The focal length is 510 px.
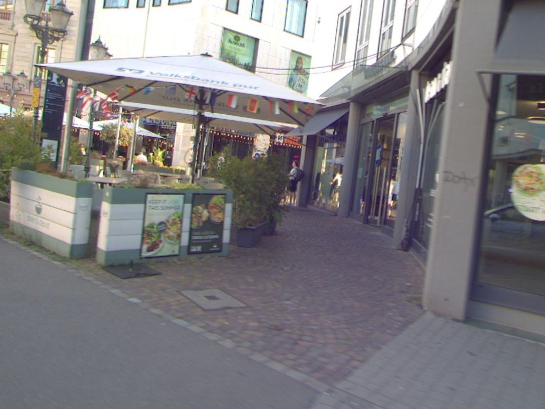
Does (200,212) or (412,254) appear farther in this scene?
(412,254)

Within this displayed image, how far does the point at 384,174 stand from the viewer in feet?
54.7

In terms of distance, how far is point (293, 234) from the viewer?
11.3m

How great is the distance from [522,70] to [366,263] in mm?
4679

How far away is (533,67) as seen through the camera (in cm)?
475

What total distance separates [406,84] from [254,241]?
579 cm

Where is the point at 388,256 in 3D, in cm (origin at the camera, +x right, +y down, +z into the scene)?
(221, 95, 966)

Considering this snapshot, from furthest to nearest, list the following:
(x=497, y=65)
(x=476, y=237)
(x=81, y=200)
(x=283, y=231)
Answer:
(x=283, y=231) > (x=81, y=200) > (x=476, y=237) > (x=497, y=65)

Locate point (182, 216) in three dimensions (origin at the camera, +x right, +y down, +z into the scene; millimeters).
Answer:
(-1260, 162, 7466)

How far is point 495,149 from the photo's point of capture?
621cm

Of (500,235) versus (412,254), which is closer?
(412,254)

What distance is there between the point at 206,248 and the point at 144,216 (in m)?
1.20

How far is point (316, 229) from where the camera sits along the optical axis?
41.2ft

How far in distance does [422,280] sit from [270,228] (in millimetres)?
3647

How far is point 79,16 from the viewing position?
9.85 meters

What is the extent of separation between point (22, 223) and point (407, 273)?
233 inches

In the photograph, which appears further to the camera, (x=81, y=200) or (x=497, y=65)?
(x=81, y=200)

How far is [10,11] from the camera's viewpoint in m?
36.2

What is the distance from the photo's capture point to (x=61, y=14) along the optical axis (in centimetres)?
1160

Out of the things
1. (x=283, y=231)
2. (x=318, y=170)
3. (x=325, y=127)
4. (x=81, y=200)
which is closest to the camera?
(x=81, y=200)

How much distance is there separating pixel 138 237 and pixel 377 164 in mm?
9823

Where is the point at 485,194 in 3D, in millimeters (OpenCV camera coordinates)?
(2649, -114, 6196)

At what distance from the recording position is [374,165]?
48.0ft
